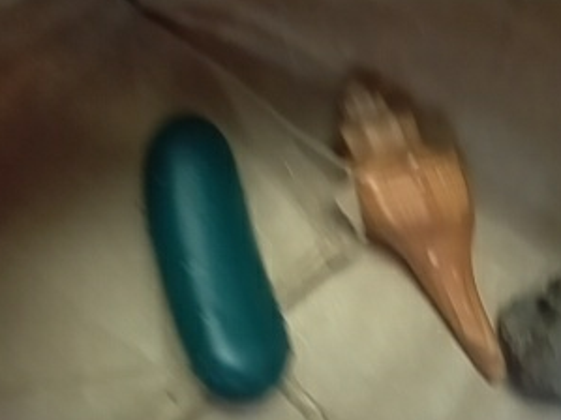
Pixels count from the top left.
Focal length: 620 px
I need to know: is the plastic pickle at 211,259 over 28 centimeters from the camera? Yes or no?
No
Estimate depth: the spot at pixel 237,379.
13.5 centimeters
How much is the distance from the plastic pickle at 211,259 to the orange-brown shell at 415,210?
5.2 centimeters
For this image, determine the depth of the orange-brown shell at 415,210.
15.5 centimeters
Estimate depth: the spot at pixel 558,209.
16.7 centimeters
